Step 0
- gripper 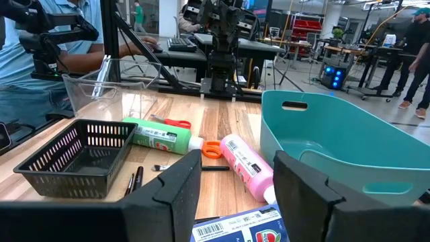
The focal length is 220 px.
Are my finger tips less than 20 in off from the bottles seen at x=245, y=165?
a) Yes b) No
a
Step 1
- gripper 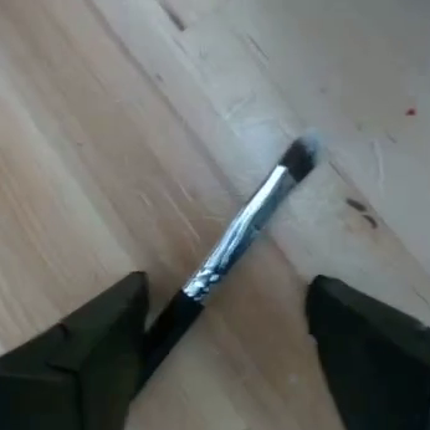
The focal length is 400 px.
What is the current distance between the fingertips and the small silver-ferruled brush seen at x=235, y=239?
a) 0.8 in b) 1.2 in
a
